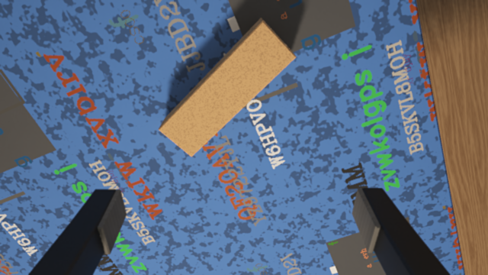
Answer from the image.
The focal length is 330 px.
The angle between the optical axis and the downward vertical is 25 degrees.
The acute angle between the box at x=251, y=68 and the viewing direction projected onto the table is 45 degrees.
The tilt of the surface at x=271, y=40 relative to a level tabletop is 0 degrees.
